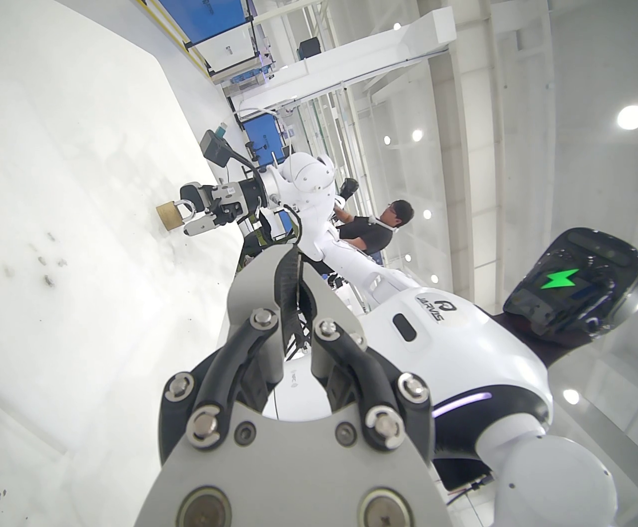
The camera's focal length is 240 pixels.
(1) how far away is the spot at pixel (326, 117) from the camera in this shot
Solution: 5.28 meters.
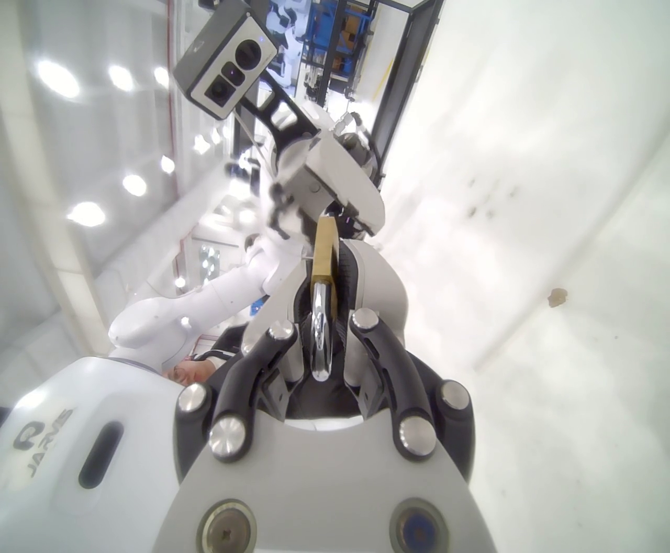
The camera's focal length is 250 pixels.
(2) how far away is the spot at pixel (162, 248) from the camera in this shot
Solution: 4.49 meters.
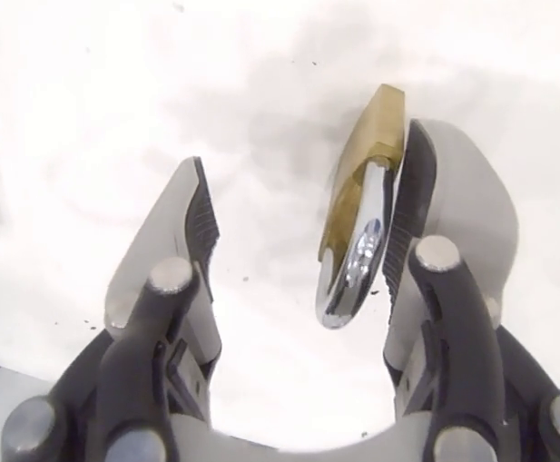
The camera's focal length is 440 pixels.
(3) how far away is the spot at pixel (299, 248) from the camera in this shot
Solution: 0.17 meters.
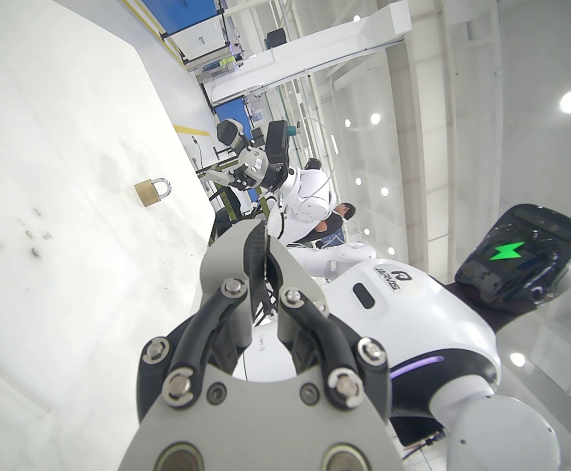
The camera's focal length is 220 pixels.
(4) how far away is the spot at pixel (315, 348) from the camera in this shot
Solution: 0.07 meters.
